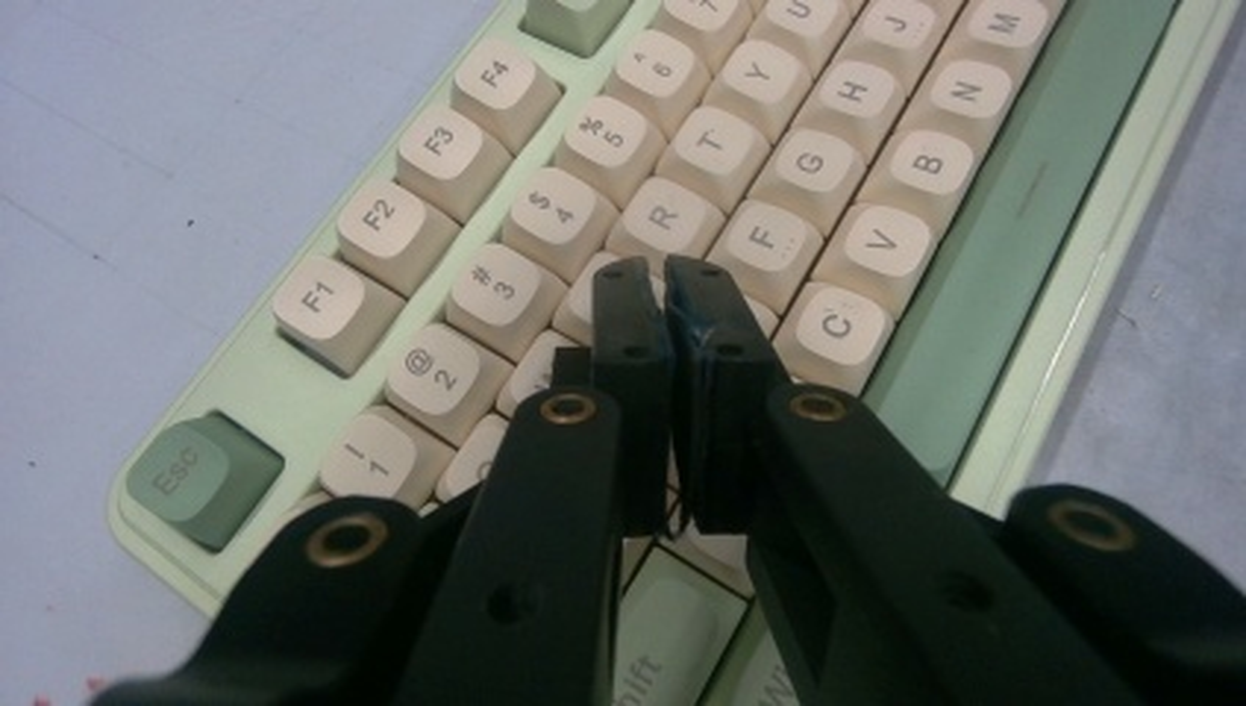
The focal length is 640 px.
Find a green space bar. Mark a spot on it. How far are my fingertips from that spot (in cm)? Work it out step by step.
Where the fingertips would meet: at (651, 326), depth ≈ 10.8 cm
Green space bar: at (927, 392), depth ≈ 10.6 cm
Ahead = object depth − fingertip depth = 10.6 − 10.8 = -0.2 cm
Right of the fingertips ≈ 4.6 cm
Down from the fingertips ≈ 1.1 cm
Straight-line distance = √(ahead² + right² + down²) = √((-0.2)² + 4.6² + 1.1²) = 4.7 cm
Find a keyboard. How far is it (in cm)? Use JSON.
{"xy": [897, 154], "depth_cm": 12.0}
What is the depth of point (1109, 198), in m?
0.12
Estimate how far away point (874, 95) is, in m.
0.12
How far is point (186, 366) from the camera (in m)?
0.16
